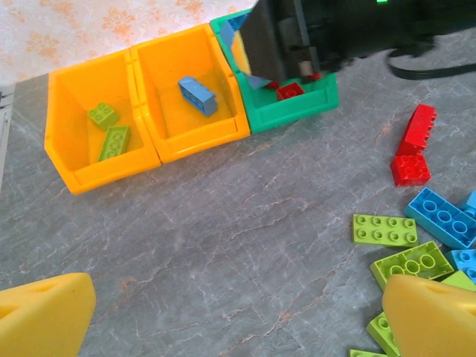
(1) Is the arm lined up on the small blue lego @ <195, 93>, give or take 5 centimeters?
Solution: No.
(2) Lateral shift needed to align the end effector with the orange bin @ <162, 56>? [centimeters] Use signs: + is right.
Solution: -11.4
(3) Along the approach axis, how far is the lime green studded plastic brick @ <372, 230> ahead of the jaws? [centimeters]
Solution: 19.3
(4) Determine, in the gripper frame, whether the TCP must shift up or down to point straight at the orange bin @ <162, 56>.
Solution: up
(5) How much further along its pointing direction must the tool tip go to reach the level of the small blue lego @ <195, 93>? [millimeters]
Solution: 357
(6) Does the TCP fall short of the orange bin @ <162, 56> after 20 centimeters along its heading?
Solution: Yes.
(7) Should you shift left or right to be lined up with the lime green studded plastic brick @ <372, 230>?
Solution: right
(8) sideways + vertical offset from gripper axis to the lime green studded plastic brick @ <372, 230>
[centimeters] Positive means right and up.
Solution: 14.6, -11.5
